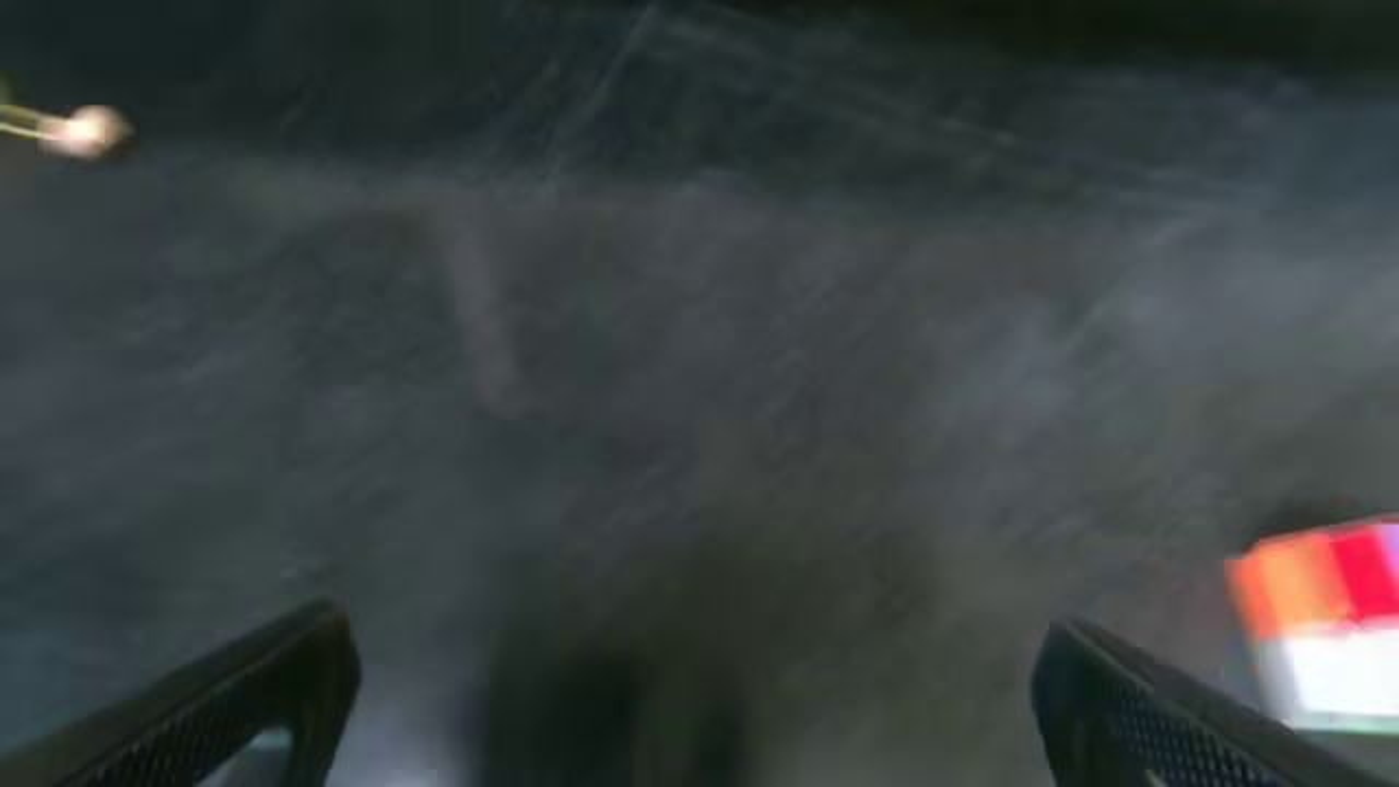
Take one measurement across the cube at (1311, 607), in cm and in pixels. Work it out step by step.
Real span ~ 5.8 cm
Edge pixels: (1311, 530), (1311, 726)
Span in the image = 726 - 530 = 196 px
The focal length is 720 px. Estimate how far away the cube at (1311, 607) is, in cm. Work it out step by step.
Depth = focal length * real span / span in the image = 720 * 5.8 / 196 = 21.3 cm
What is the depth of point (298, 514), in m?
0.199
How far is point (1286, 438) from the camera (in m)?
0.252
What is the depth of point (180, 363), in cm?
21.1
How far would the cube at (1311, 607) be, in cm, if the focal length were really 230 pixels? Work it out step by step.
Depth = focal length * real span / span in the image = 230 * 5.8 / 196 = 6.8 cm
